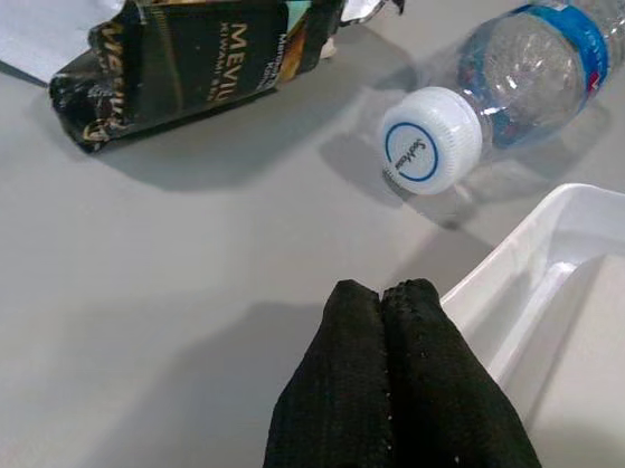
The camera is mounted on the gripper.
- the bottle cap at [429, 133] grasp width: 3.6 centimeters
- estimated depth of the plastic bottle at [529, 69]: 16.0 centimeters
